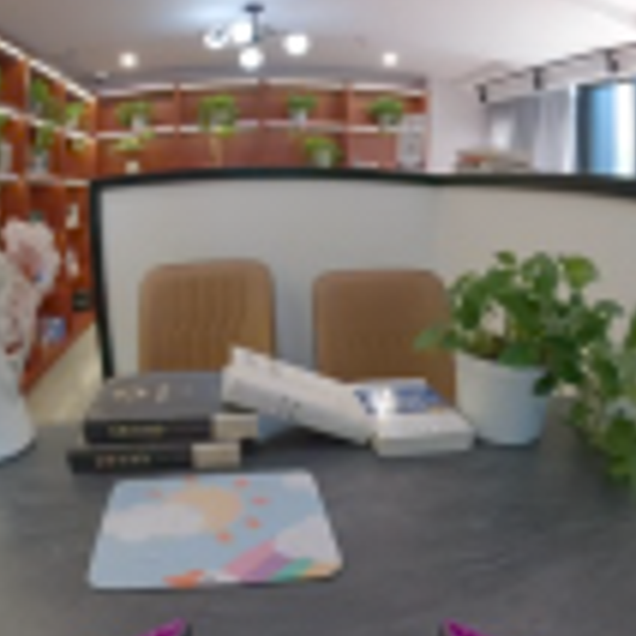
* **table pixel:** x=417, y=627
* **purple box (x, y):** No purple box in view
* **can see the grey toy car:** NO
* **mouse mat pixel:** x=219, y=525
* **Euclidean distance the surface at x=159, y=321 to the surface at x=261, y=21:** 2.57 m
